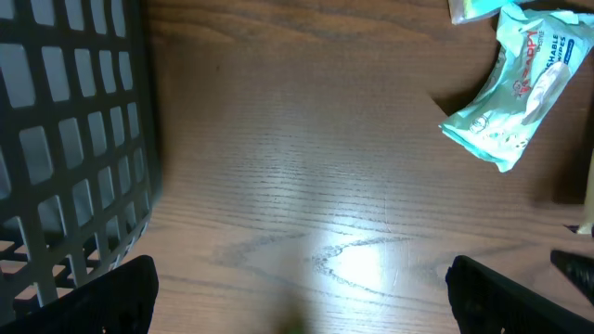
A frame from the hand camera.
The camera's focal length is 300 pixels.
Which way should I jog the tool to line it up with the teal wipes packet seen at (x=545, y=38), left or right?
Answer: right
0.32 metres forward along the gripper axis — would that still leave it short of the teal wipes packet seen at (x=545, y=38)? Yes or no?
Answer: no
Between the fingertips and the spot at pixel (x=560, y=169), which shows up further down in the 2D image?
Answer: the fingertips
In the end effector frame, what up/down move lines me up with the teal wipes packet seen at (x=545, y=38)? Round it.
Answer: up: 0.06 metres
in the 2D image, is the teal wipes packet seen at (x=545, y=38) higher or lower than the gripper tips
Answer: higher
